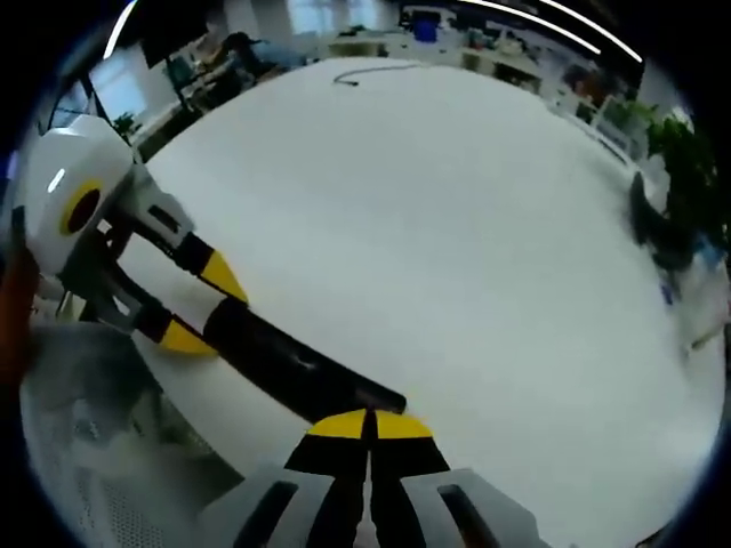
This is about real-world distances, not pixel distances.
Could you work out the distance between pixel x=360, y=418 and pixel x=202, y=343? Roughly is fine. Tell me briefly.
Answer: It comes to 126 millimeters.
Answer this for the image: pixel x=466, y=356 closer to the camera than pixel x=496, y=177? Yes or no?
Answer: Yes
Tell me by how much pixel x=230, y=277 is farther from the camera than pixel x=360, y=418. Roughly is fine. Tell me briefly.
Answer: 61 millimeters farther.
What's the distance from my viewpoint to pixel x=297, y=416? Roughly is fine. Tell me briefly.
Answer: Looks like 136 millimeters.
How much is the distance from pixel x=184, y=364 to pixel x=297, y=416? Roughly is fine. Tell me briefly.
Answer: 108 millimeters or so.
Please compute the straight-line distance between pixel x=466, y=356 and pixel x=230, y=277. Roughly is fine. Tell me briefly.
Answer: About 172 millimeters apart.
